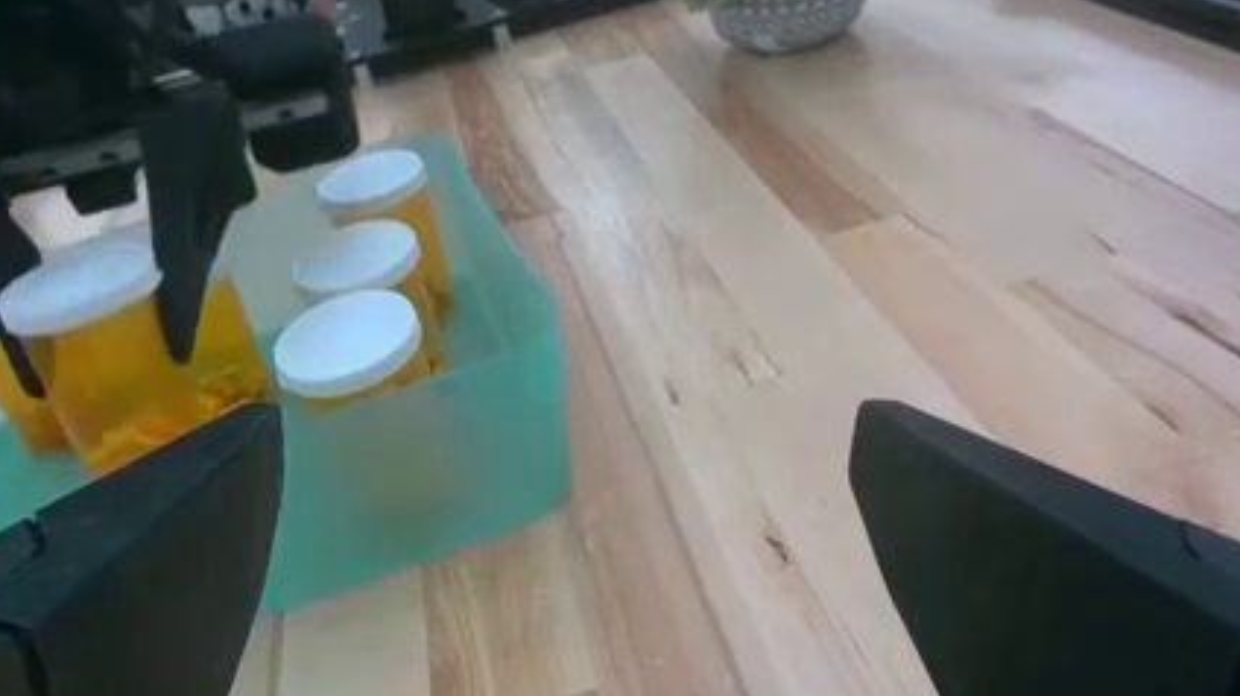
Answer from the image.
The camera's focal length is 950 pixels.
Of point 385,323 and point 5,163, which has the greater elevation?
point 5,163
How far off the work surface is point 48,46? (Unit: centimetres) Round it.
16
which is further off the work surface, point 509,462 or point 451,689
point 509,462
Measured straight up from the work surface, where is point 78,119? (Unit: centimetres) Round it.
14
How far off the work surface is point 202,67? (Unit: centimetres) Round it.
14
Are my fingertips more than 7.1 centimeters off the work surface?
Yes
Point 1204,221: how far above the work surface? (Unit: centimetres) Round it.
0
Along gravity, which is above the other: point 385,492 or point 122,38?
point 122,38
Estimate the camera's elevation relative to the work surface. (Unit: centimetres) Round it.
22
